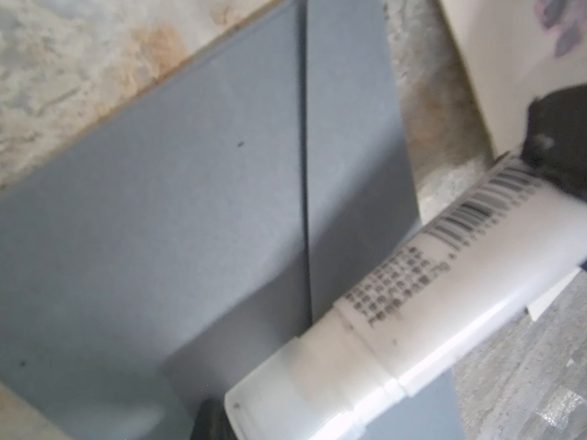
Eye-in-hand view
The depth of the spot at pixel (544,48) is 12 centimetres.
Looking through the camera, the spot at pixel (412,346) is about 8 centimetres away.
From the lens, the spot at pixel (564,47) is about 13 centimetres away.
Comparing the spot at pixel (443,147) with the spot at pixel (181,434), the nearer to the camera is the spot at pixel (181,434).
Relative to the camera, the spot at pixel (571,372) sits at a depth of 24 centimetres.
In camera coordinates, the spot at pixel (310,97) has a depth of 8 centimetres.
